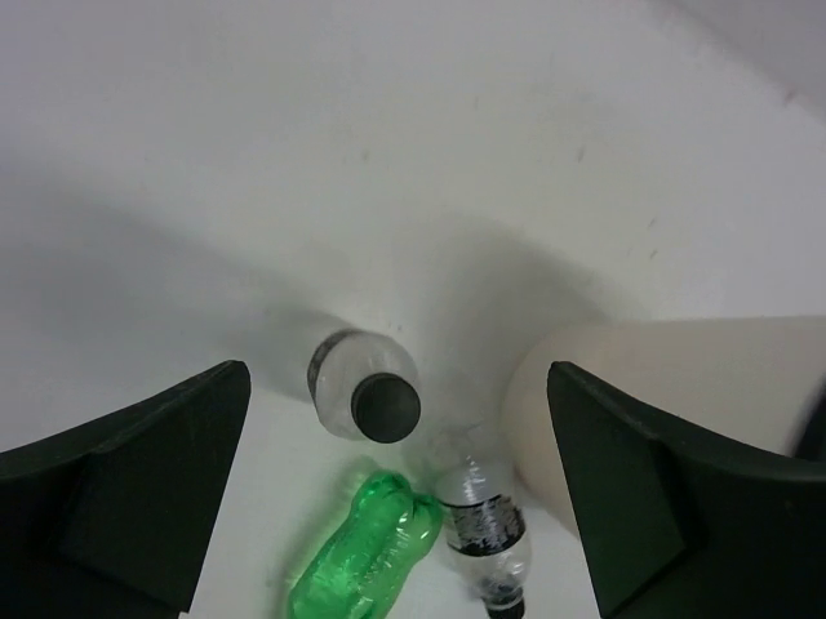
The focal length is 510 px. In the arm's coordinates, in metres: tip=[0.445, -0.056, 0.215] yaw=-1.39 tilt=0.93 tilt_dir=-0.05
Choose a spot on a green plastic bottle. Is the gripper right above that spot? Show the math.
Green plastic bottle: pixel (362, 561)
Spot straight below the gripper: (336, 349)
Gap right in the image ~ 0.021 m
Gap up in the image ~ -0.138 m
Image right, in the arm's axes = (cos(yaw), sin(yaw)) = (cos(-1.39), sin(-1.39)) = (0.180, -0.984)
Image up, in the arm's axes = (-sin(yaw), cos(yaw)) = (0.984, 0.180)
Move = gap right * image right + gap up * image up = 0.021 * (0.180, -0.984) + (-0.138) * (0.984, 0.180) = (-0.132, -0.046) m
Target = tip + move = (0.445, -0.056) + (-0.132, -0.046) = (0.313, -0.102) m
Length of the move = sqrt((-0.132)**2 + (-0.046)**2) = 0.140 m
Lined up (within 0.02 m)? 0.140 >= 0.02, so no
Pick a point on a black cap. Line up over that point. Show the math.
Black cap: pixel (368, 393)
Spot straight below the gripper: (336, 349)
Gap right in the image ~ 0.008 m
Gap up in the image ~ -0.018 m
Image right, in the arm's axes = (cos(yaw), sin(yaw)) = (cos(-1.39), sin(-1.39)) = (0.180, -0.984)
Image up, in the arm's axes = (-sin(yaw), cos(yaw)) = (0.984, 0.180)
Move = gap right * image right + gap up * image up = 0.008 * (0.180, -0.984) + (-0.018) * (0.984, 0.180) = (-0.016, -0.011) m
Target = tip + move = (0.445, -0.056) + (-0.016, -0.011) = (0.429, -0.067) m
Length of the move = sqrt((-0.016)**2 + (-0.011)**2) = 0.019 m
Lined up before the move (within 0.02 m)? 0.019 < 0.02, so yes
